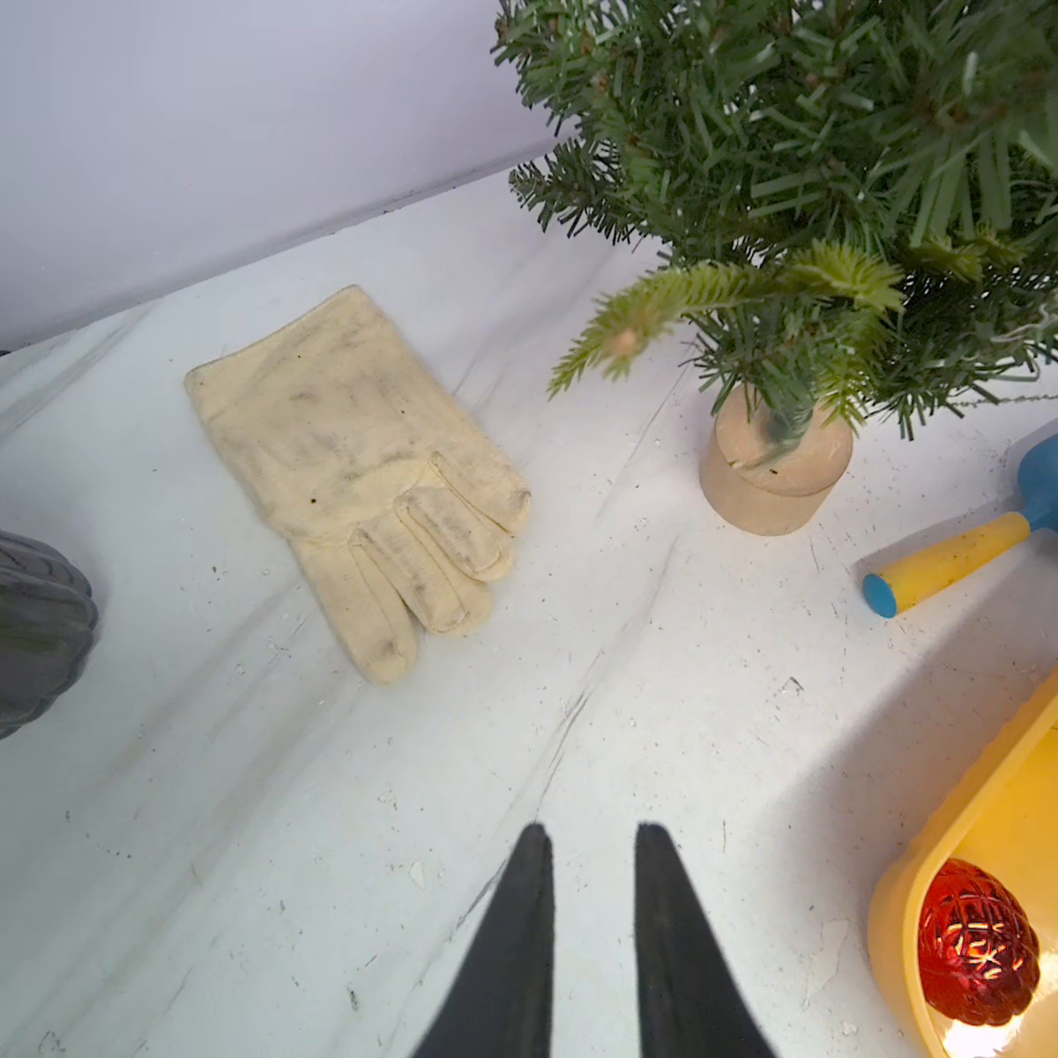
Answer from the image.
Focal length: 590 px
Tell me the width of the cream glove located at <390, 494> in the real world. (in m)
My estimate is 0.129 m.
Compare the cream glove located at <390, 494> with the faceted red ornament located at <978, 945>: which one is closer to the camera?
The faceted red ornament, by the look of it.
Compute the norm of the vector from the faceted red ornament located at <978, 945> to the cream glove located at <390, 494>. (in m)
I get 0.356 m.
